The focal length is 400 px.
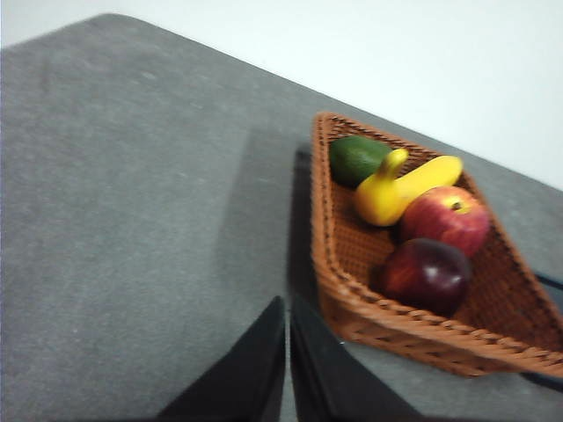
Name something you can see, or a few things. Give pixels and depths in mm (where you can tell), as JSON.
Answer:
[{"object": "green avocado", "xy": [356, 158], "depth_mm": 423}, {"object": "yellow banana", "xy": [400, 186]}, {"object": "plum", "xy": [427, 275], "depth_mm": 283}]

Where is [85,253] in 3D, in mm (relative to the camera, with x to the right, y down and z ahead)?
(-132, 28, 261)

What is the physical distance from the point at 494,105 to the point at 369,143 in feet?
1.408

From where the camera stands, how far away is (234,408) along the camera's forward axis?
69 millimetres

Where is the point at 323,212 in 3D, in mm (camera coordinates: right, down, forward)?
(25, 1, 284)

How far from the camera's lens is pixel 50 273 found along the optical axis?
0.241 meters

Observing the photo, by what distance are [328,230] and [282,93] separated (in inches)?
17.01

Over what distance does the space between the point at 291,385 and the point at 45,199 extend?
0.212 m

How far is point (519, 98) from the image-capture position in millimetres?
723

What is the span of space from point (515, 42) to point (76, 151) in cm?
68.4

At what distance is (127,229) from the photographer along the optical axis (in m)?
0.291

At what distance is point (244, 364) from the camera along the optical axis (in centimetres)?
8.3

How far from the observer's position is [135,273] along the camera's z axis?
0.264m

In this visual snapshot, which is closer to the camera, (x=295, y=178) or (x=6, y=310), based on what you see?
(x=6, y=310)

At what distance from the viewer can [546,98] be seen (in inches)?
28.38

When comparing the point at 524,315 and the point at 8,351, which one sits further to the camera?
the point at 524,315

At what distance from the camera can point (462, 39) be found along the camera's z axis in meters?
0.665

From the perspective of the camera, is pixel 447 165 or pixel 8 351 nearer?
pixel 8 351
